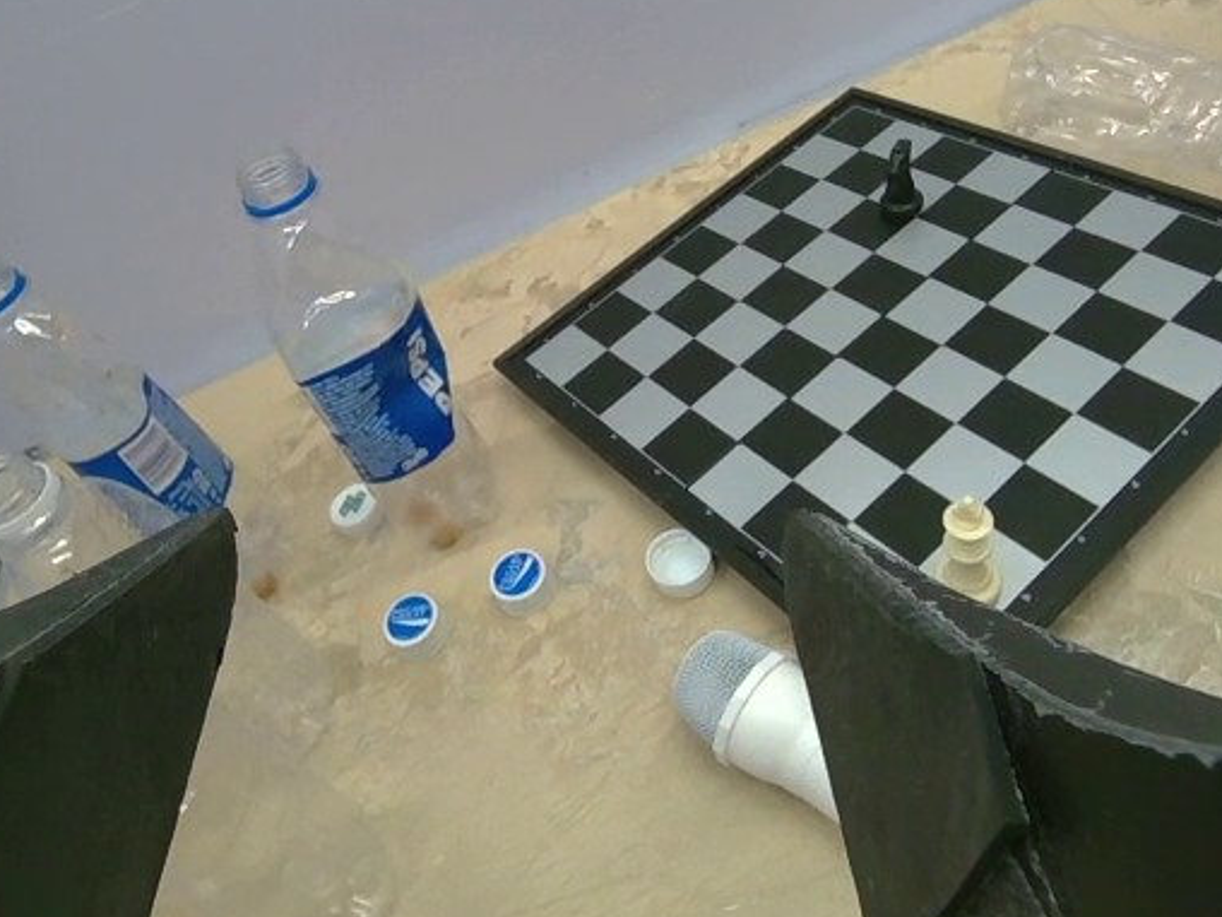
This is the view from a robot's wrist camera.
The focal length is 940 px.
Operator: In a 1x2 grid whose cells are indexed by decreasing x, which cell contains the bottle seen at (354, 333), column 0 or column 1?
Robot: column 1
Operator: Lit by the same flash from equal distance, which of the bottle seen at (354, 333) or the white cap seen at (679, 561) would block less of the light?
Robot: the white cap
Operator: To slide the bottle seen at (354, 333) until it touches the white cap seen at (679, 561), which way, right or left, must the bottle seen at (354, 333) be pushed as seen in the image?
Robot: right
Operator: If the image is revealed gradually from the bottom up, which of the bottle seen at (354, 333) or the white cap seen at (679, 561) appears first?
Robot: the white cap
Operator: If the arm's fingers were set just wide enough for the bottle seen at (354, 333), would they be too narrow for the white cap seen at (679, 561)?
Robot: no
